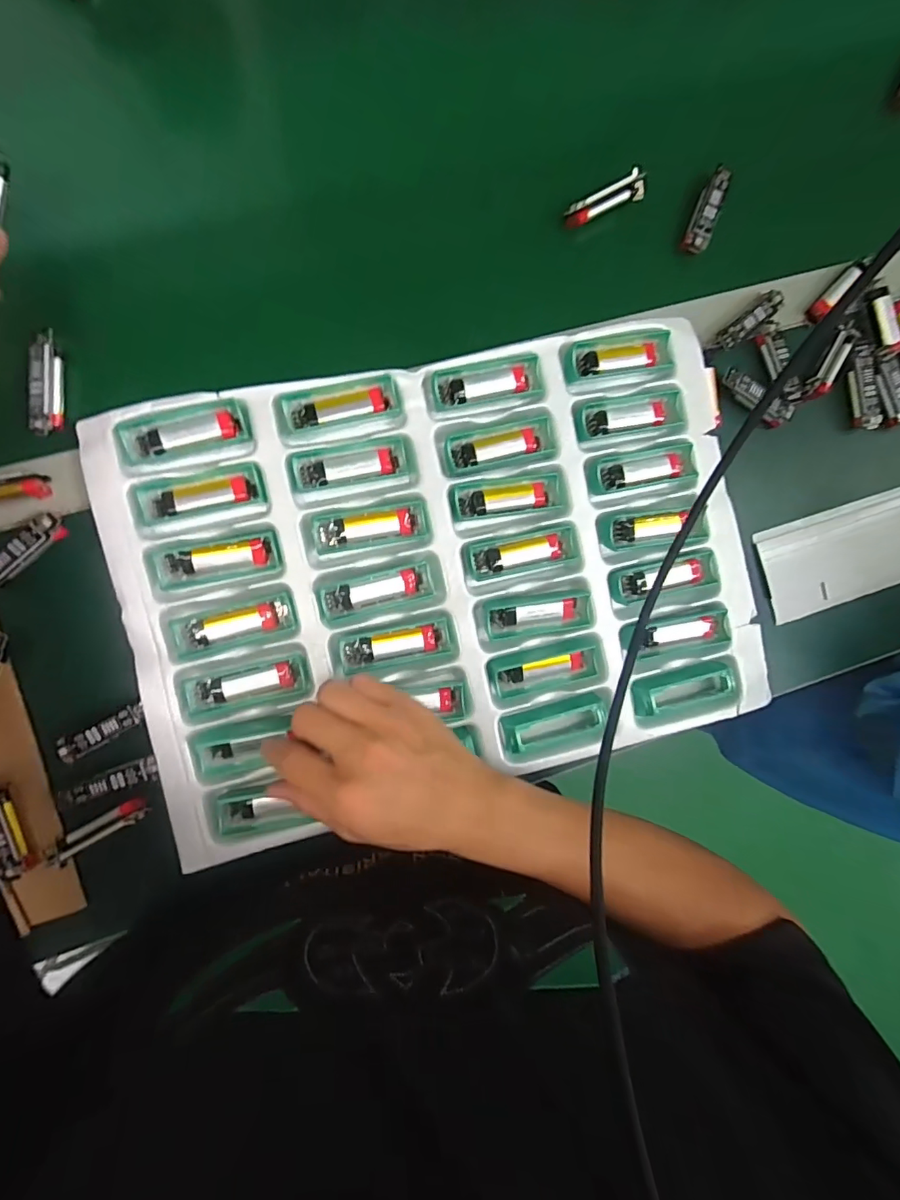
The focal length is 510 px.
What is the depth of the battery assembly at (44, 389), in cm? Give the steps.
Edges: (46, 330), (47, 435)
Physical size ≈ 7.2 cm
Size in pixels = √((47 - 46)² + (435 - 330)²) = 105 px
Depth = focal length × physical size / size in pixels = 510 × 7.2 / 105 = 35.0 cm
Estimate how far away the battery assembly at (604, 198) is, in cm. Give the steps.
Edges: (564, 227), (646, 178)
Physical size ≈ 7.5 cm
Size in pixels = √((646 - 564)² + (227 - 178)²) = 96 px
Depth = focal length × physical size / size in pixels = 510 × 7.5 / 96 = 39.8 cm
